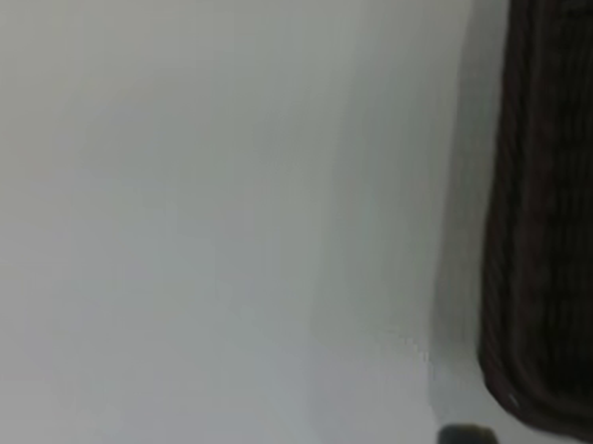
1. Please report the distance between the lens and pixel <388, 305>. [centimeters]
Looks like 51.2 centimeters.
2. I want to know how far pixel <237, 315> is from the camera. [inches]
20.1 inches, roughly.
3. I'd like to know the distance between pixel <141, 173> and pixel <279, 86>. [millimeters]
They're about 93 millimeters apart.
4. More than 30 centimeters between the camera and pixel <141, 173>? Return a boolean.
true
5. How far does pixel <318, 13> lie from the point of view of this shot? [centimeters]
The depth is 57.7 centimeters.
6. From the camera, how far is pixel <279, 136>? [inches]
Pixel <279, 136> sits about 21.6 inches away.
